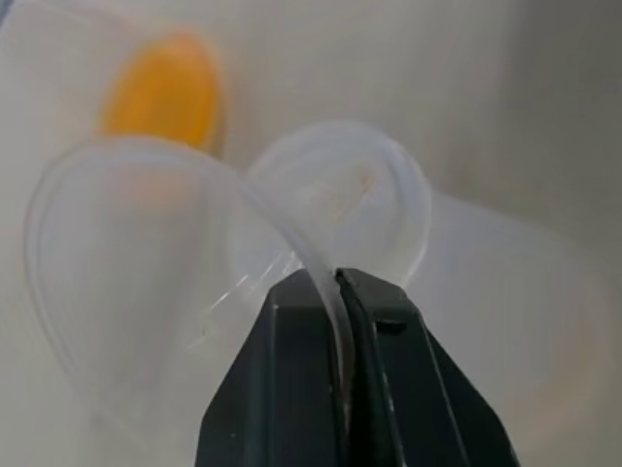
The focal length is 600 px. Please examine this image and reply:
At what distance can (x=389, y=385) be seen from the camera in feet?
0.216

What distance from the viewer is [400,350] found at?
0.231ft

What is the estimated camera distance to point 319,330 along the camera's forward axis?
0.243ft

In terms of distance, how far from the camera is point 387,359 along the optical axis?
0.069m

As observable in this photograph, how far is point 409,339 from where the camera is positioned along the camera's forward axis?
0.238 feet

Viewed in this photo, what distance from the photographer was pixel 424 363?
0.070 m

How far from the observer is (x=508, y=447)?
2.55 inches

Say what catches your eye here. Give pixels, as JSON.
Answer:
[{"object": "funnel", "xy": [162, 266]}]
